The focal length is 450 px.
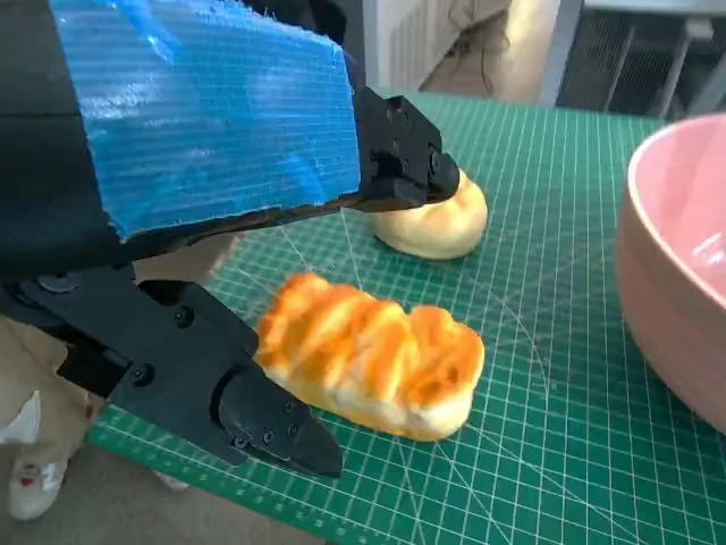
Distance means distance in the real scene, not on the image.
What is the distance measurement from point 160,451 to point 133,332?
0.162 m

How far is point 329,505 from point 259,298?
0.423 ft

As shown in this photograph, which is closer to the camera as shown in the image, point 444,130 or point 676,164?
point 676,164

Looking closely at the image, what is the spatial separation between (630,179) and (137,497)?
2.970ft

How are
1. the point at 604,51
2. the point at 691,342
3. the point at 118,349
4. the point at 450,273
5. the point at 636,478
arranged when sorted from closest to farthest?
the point at 118,349 < the point at 691,342 < the point at 636,478 < the point at 450,273 < the point at 604,51

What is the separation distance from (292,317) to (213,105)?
6.21 inches

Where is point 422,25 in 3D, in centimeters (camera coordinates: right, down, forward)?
(25.8, -105.1, 186.1)

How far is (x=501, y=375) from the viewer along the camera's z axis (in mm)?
230

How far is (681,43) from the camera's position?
101.1 cm

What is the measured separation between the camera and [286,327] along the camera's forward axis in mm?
209

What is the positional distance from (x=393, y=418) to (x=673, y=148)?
195mm

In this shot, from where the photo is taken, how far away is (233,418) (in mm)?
87

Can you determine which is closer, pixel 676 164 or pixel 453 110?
pixel 676 164

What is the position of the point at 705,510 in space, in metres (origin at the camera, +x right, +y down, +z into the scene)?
(0.142, 0.097, 0.183)

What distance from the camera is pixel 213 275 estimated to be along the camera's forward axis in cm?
28.7

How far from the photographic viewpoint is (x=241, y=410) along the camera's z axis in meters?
0.089

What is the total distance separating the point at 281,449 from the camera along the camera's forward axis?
9.8 cm

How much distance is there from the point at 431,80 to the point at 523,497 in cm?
224.1

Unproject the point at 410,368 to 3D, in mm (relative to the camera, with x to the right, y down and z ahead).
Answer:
(21, 40, 192)

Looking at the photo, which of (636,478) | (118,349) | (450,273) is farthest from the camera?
(450,273)

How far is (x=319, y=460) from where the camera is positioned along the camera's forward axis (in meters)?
0.109

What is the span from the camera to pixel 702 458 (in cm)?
19.8

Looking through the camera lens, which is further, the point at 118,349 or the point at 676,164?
the point at 676,164
